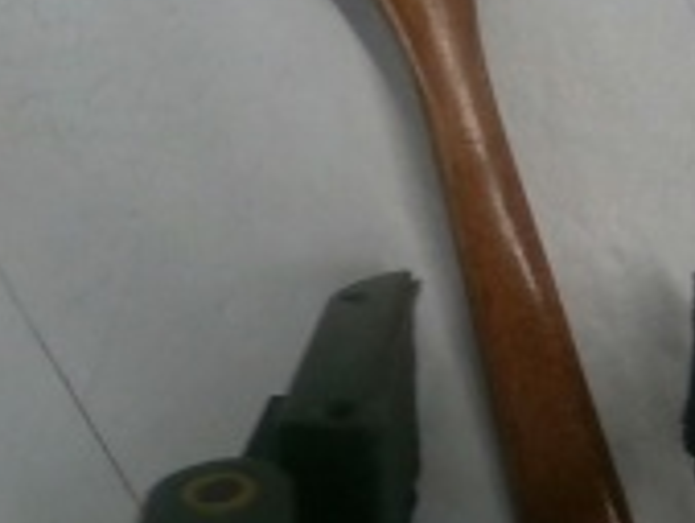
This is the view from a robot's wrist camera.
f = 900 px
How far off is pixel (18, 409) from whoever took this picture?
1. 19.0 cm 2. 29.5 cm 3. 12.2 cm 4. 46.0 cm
3
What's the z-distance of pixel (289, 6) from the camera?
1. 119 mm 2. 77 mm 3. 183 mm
1
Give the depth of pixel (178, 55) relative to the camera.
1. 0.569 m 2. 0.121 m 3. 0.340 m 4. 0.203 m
2
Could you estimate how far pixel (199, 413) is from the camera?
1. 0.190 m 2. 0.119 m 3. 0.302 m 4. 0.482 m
2
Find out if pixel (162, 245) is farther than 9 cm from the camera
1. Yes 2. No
1
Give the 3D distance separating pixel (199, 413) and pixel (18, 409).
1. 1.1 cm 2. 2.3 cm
2
